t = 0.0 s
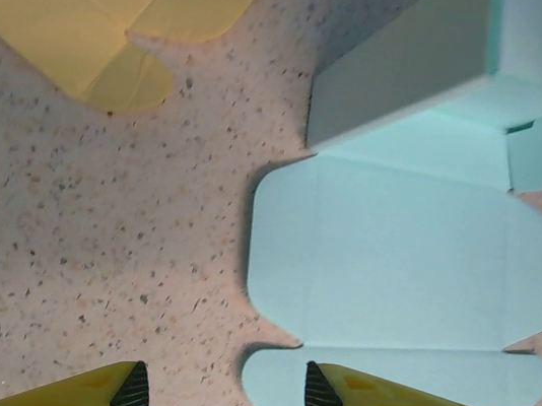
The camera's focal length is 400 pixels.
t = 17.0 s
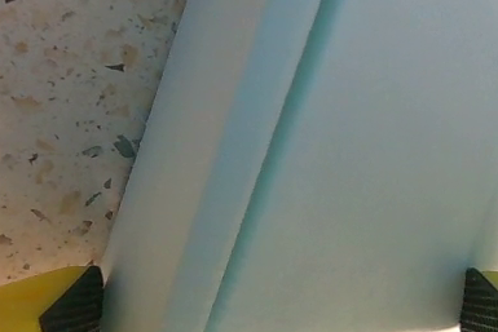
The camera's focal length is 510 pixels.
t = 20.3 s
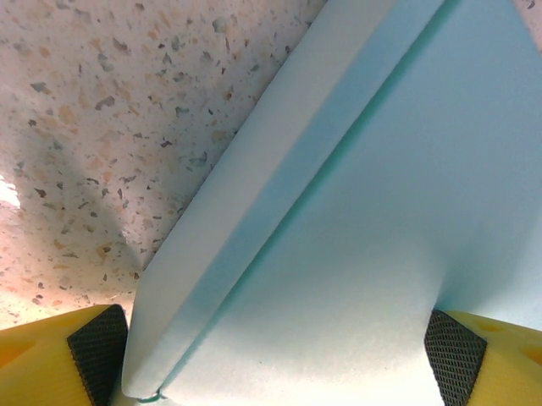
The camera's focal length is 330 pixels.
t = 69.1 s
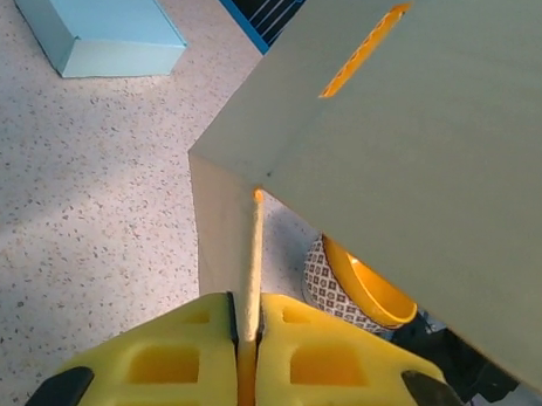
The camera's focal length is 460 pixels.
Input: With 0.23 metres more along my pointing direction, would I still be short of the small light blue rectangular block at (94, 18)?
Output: yes
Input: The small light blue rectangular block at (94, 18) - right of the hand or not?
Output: no
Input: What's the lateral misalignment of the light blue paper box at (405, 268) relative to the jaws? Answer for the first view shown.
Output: 0.102 metres right
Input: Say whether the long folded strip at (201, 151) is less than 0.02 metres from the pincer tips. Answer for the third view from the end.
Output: no
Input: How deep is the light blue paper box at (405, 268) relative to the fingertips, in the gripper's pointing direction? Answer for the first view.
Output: 0.127 metres
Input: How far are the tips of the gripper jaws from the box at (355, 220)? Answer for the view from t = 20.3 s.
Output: 0.042 metres
